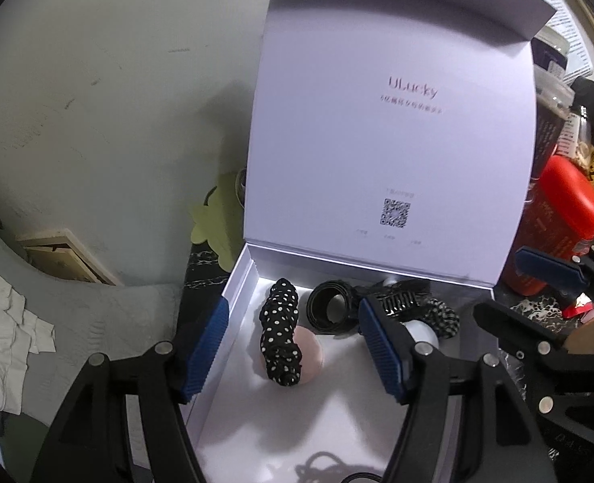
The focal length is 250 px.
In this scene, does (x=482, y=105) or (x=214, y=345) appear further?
(x=482, y=105)

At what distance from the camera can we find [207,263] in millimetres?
261

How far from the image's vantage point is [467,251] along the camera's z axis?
0.161 metres

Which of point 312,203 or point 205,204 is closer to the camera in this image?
point 312,203

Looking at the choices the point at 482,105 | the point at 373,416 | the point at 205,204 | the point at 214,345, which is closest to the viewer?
the point at 214,345

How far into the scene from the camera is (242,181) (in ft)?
1.027

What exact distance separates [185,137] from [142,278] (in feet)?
1.577

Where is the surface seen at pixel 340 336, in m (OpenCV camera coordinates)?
(0.039, 0.085, 0.207)

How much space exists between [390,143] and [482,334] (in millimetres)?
179

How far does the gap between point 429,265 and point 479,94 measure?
0.138 m

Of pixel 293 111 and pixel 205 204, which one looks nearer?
pixel 293 111

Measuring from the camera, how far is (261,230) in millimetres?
196

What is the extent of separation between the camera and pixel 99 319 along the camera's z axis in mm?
474

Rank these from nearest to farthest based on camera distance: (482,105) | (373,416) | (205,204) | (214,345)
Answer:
(214,345), (482,105), (373,416), (205,204)

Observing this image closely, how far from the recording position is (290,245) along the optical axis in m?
0.195

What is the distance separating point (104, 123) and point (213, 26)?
8.49 inches

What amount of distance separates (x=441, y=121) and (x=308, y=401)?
0.234 m

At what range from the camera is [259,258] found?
215mm

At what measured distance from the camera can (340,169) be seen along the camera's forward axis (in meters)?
0.164

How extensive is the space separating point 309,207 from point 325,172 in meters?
0.028

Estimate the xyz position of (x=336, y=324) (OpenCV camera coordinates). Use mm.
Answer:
(31, 65, 185)

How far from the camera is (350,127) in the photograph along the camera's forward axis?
0.497 feet

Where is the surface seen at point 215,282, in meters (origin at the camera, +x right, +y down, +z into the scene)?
(-0.085, 0.043, 0.247)
